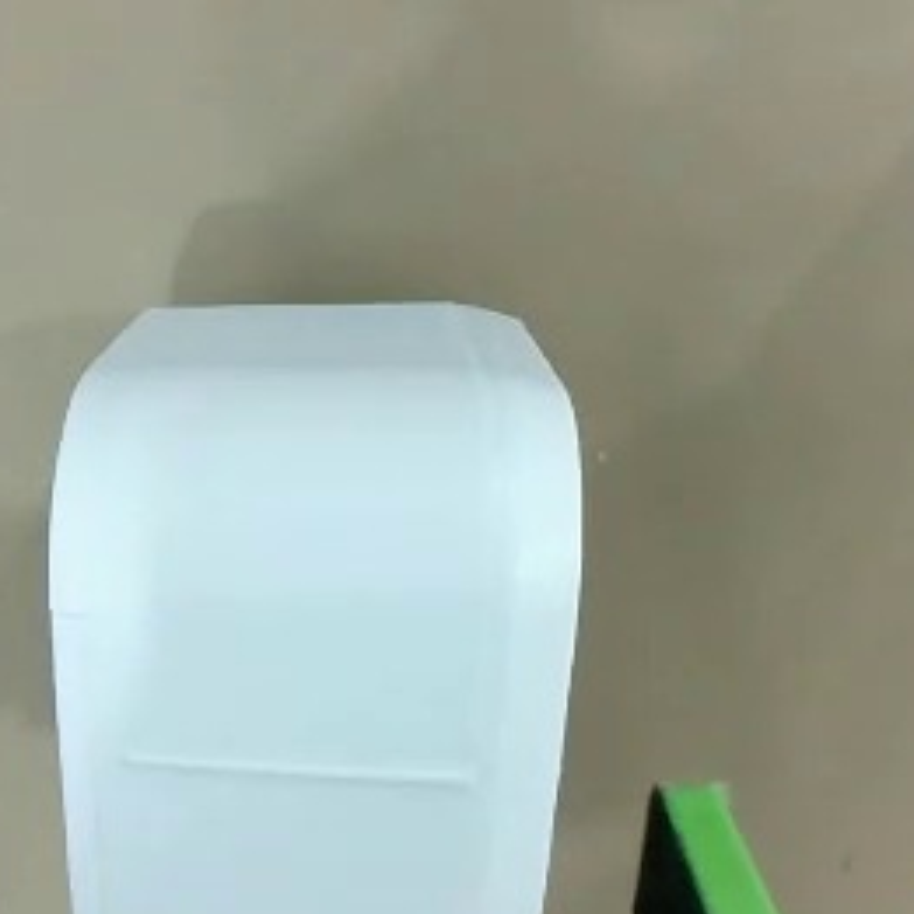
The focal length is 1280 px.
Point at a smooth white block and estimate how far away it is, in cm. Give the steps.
Position in the image: (316, 502)
Endpoints: (64, 773), (555, 773)
Size in pixels = 555 − 64 = 491 px
Actual size ≈ 4.5 cm
Distance from the camera = focal length × actual size / size in pixels = 1280 × 4.5 / 491 = 11.7 cm
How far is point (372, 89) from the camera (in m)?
0.164
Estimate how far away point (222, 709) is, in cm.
11.2
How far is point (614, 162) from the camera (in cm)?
16.4
